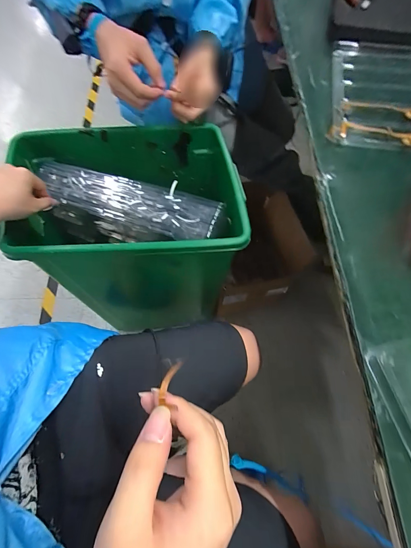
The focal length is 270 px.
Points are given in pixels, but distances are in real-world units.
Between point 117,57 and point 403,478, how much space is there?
66.9 cm

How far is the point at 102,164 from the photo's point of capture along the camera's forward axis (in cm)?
68.2

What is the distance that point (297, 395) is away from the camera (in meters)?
0.951

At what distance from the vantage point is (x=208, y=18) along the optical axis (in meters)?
0.613

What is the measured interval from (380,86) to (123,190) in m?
0.470

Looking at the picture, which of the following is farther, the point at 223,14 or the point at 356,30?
the point at 223,14

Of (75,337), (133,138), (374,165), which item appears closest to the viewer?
(374,165)

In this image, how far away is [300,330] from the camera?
99.0 cm

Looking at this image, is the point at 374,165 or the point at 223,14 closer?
the point at 374,165

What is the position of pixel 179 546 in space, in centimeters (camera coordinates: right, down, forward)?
(-1.2, 12.8, 11.1)

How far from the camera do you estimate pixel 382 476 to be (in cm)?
20.5

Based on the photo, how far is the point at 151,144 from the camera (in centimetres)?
63.7

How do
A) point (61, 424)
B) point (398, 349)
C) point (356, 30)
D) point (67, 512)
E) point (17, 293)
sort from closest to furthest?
point (398, 349) < point (67, 512) < point (61, 424) < point (356, 30) < point (17, 293)

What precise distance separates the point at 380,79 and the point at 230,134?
417 mm

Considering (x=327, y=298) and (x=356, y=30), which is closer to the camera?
(x=356, y=30)

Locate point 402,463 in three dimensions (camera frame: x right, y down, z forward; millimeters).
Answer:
(162, 158, 205)

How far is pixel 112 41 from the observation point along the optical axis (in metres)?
0.499

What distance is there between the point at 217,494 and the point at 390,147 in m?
0.443

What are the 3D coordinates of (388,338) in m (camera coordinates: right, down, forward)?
(0.175, 0.065, 0.252)

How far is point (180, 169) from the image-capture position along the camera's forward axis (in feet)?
2.266

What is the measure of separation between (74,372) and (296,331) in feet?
2.725

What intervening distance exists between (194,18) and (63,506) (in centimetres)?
85.9

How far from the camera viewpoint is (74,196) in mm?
584
